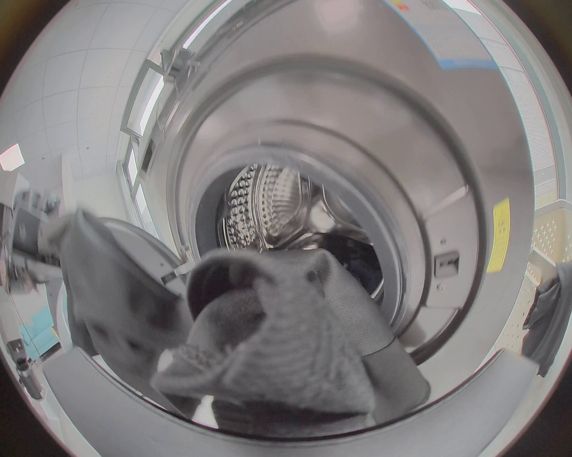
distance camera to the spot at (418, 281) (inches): 4
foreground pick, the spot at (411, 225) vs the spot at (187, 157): spot at (411, 225)
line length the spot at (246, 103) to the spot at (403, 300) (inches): 9
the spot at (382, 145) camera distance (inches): 3
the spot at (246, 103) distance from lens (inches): 5
